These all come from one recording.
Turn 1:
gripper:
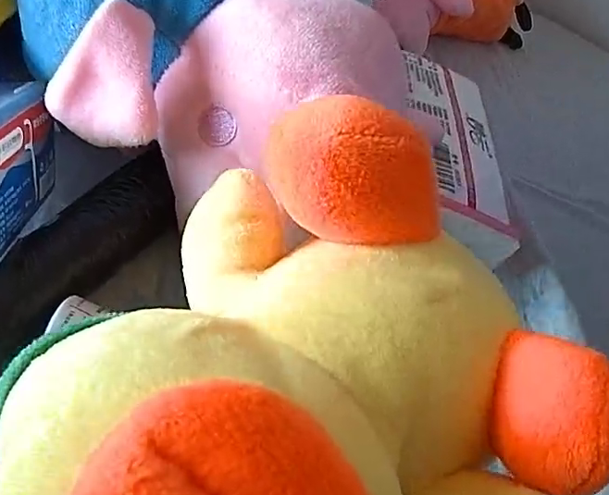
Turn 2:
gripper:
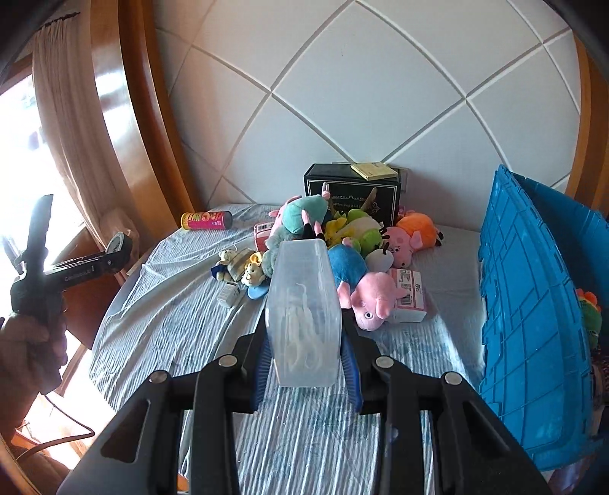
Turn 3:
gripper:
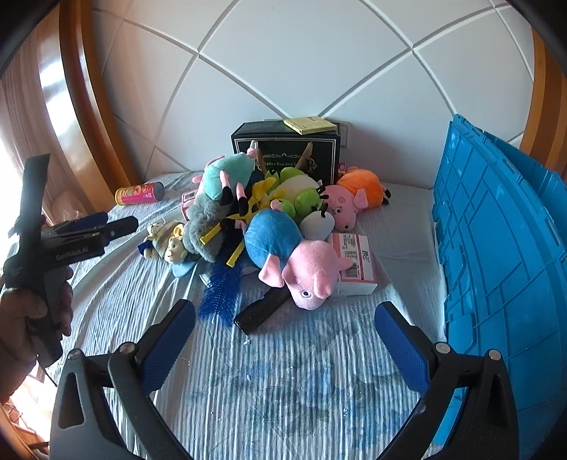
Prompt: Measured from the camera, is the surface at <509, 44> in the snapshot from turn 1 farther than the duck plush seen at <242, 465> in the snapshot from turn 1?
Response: yes

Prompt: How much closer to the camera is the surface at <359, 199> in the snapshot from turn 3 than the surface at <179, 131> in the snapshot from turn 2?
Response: 32.0 cm

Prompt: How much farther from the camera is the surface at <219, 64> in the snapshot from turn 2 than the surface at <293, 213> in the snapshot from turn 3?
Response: 13.3 cm

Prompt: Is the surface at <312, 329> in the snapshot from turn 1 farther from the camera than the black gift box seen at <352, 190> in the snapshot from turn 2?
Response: no

